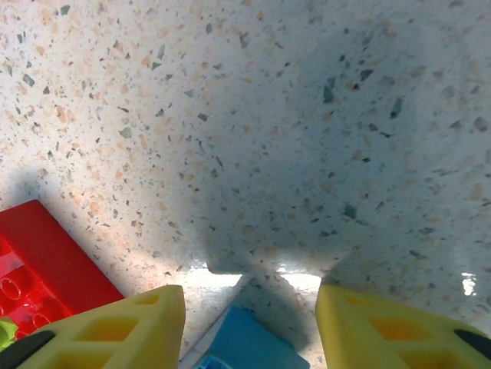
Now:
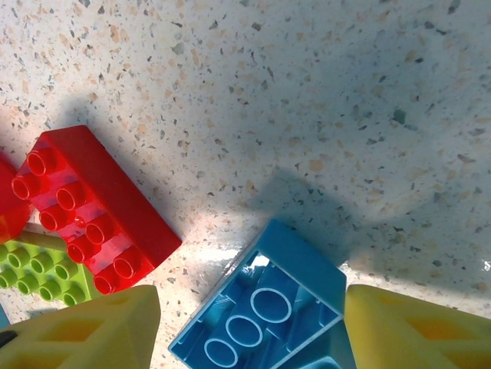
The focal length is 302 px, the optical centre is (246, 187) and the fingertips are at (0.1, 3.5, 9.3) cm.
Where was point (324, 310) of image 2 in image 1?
out of view
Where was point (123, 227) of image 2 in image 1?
[72, 312]
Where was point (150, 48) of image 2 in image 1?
[98, 130]
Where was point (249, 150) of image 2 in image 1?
[203, 234]
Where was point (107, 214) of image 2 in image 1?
[55, 300]
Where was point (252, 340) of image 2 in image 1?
out of view
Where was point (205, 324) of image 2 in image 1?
out of view
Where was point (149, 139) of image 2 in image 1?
[103, 217]
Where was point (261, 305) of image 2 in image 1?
out of view
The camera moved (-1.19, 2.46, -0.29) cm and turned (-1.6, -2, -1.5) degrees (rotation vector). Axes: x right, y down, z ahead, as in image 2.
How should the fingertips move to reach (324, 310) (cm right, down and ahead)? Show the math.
Same point in image 1: out of view, so can't triangulate
Depth by eye ≈ 9.4 cm
Right of the camera = (x - centre x) * depth / focal length = (324 - 246) * 9.4 / 302 = 2.4 cm
Down from the camera = (y - centre y) * depth / focal length = (310 - 187) * 9.4 / 302 = 3.8 cm
From the fingertips = (right, down, depth) - fingertips = (2.4, 3.8, 9.4) - (0.1, 3.5, 9.3) = (2.3, 0.3, 0.1) cm
Between the fingers? maybe
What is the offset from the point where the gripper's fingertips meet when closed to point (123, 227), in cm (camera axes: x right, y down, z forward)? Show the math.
Same point in image 1: (72, 312)
Lens distortion: small
Corrected for the turn = (72, 312) rotated by (1.6, 2, 1.5) degrees = (85, 296)
Parallax in y = 296 - 227 = 69 px
Pixels from centre = 296 - 187 = 109 px
Depth = (focal length * move down - pixels from centre * move ahead) / parallax = (302 * 2.46 - 109 * (-0.29)) / 69 = (742.92 - (-31.61)) / 69 = 774.53 / 69 = 11.2 cm
Right of the camera = (x - centre x) * depth / focal length = (123 - 246) * 11.2 / 302 = -4.6 cm
Down from the camera = (y - centre y) * depth / focal length = (227 - 187) * 11.2 / 302 = 1.5 cm
From the fingertips = (right, down, depth) - fingertips = (-4.6, 1.5, 11.2) - (0.1, 3.5, 9.3) = (-4.7, -2.0, 1.9) cm
Between the fingers? no
